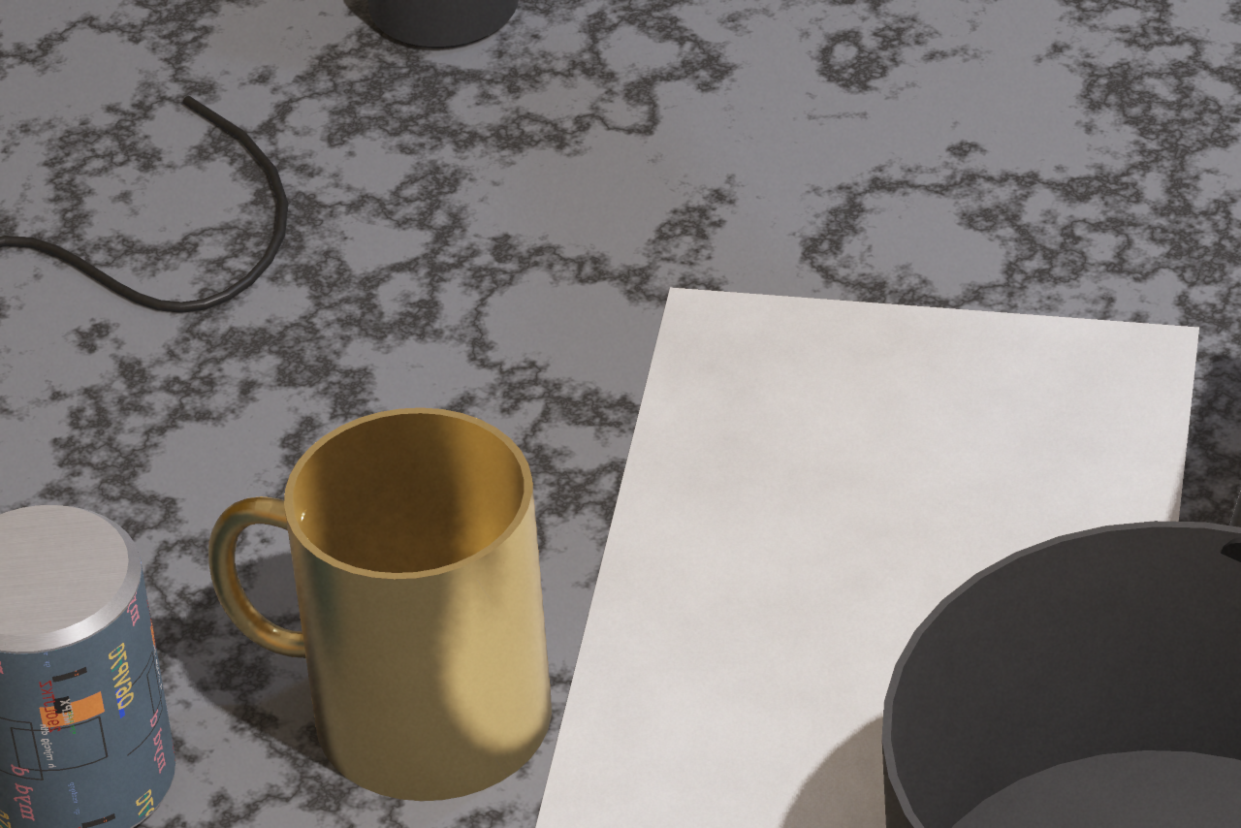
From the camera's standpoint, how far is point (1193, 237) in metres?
1.755

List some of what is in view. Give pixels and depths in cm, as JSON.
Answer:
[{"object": "mug", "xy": [409, 642], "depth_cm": 148.4}]

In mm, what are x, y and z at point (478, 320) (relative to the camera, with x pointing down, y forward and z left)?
(-39, 1738, 59)

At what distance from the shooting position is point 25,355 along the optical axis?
173.6cm

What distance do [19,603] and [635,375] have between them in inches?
13.09

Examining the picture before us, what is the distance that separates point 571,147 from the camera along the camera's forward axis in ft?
5.971

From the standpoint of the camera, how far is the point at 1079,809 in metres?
1.515

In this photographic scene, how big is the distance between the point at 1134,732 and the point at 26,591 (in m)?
0.404

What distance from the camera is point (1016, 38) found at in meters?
1.862

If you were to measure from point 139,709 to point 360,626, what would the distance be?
0.290ft

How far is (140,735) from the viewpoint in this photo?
151.0 cm

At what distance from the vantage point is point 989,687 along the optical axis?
1485 mm

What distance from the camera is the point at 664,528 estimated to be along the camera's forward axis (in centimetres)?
164.0

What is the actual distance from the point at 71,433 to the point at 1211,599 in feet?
1.598

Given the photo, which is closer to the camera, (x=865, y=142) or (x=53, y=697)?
(x=53, y=697)

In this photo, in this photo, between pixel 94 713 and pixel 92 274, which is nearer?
pixel 94 713

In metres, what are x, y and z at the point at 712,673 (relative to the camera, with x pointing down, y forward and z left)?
(0.098, 1.580, -0.035)
